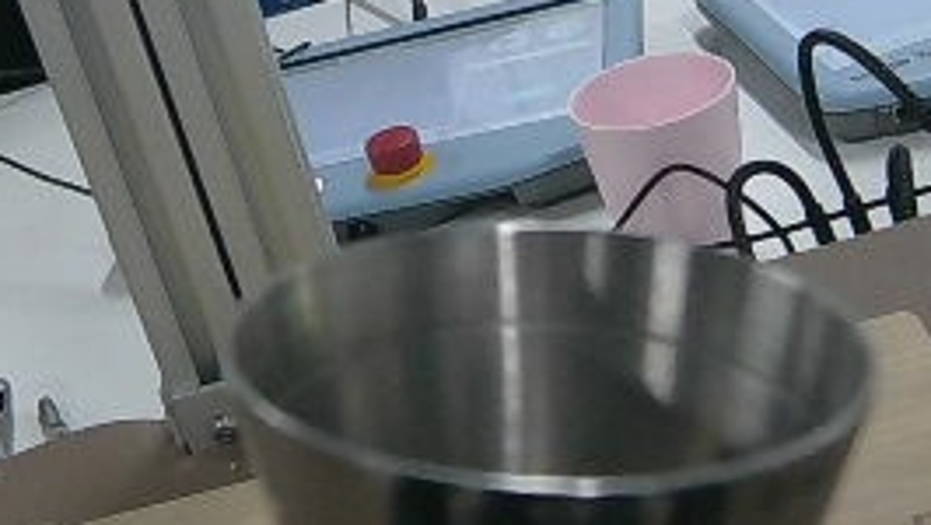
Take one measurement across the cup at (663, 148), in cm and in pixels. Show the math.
Physical size ≈ 6.8 cm
Edge pixels: (582, 148), (740, 148)
Size in the image = 740 - 582 = 158 px
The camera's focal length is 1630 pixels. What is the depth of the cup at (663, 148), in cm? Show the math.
Distance = focal length × physical size / size in the image = 1630 × 6.8 / 158 = 70.2 cm
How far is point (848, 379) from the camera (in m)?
0.117
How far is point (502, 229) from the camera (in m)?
0.138
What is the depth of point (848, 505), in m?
0.395
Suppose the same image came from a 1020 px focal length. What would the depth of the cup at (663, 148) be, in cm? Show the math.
Distance = focal length × physical size / size in the image = 1020 × 6.8 / 158 = 43.9 cm
